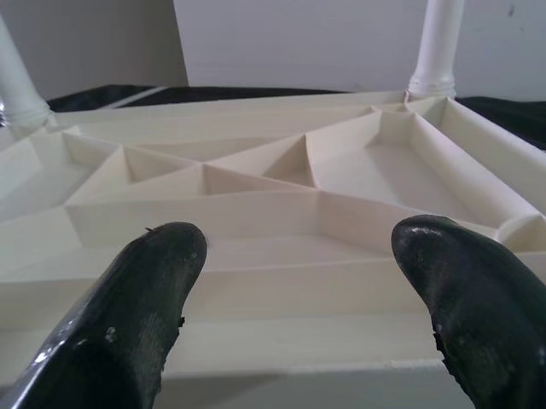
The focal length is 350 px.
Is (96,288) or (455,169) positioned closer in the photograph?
(96,288)

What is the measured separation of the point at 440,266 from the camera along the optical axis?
0.254 feet

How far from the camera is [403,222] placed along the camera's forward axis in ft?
0.321

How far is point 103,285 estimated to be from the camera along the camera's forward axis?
0.067 m

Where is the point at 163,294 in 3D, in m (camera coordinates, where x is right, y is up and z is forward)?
(-0.023, -0.020, 0.073)

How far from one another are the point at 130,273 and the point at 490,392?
0.234 ft

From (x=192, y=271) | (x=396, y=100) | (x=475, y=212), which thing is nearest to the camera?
(x=192, y=271)

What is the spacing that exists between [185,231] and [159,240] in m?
0.012

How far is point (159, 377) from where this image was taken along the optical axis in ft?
0.250

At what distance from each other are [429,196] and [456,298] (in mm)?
161

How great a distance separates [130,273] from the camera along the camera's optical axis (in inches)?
2.70

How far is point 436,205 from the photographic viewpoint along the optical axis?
20.7 centimetres

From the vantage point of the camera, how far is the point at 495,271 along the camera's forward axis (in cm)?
6.8

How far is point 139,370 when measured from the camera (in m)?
0.063

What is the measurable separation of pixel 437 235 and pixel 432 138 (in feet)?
0.680

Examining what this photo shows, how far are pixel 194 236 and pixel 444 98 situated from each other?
33.2 cm

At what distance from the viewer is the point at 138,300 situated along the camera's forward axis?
6.6cm

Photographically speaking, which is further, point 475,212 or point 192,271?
point 475,212

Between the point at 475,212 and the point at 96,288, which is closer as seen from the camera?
the point at 96,288

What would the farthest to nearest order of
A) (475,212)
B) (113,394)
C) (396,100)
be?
(396,100) > (475,212) > (113,394)

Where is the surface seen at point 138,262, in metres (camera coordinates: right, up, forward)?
(-0.028, -0.013, 0.073)

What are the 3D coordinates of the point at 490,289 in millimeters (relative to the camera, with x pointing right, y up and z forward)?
(43, -17, 66)
